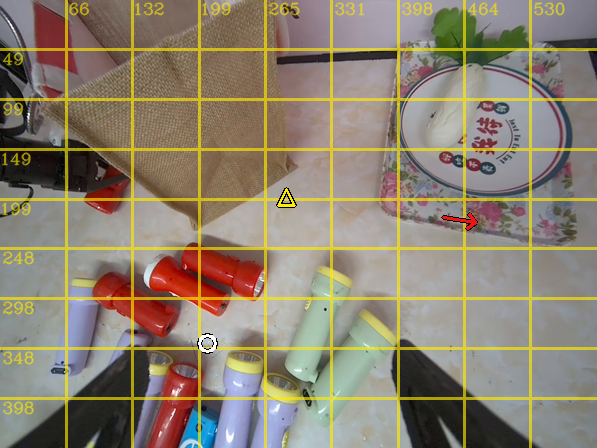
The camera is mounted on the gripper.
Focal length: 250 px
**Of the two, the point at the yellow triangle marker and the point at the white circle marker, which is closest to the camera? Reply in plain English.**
The point at the white circle marker, I think.

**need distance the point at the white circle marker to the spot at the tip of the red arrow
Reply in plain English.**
389 millimetres

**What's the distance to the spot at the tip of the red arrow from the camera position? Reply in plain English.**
Close to 359 millimetres.

